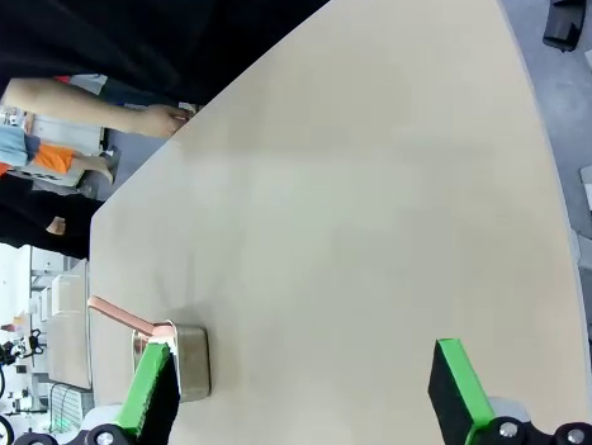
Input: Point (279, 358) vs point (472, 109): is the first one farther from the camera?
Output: Yep
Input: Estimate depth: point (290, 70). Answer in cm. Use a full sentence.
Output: The estimated depth of point (290, 70) from the camera is 58.2 cm.
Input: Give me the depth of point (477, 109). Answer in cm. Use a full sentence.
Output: Point (477, 109) is at a depth of 36.8 cm.
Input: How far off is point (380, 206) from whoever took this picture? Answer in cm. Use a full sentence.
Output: Measured from the camera, point (380, 206) is 43.9 cm away.
